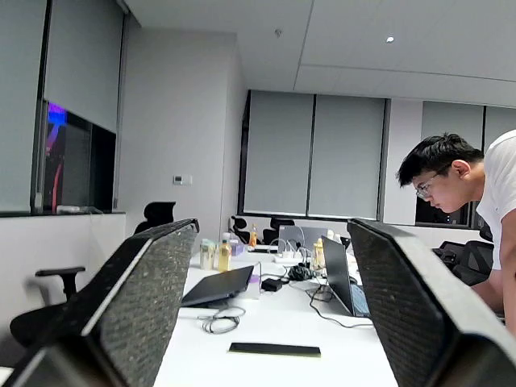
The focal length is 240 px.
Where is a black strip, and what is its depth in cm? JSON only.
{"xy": [274, 351], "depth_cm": 57.9}
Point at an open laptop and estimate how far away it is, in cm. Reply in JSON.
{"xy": [343, 275], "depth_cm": 85.3}
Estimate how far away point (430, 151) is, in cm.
86.4
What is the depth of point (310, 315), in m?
0.784
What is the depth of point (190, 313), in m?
0.738
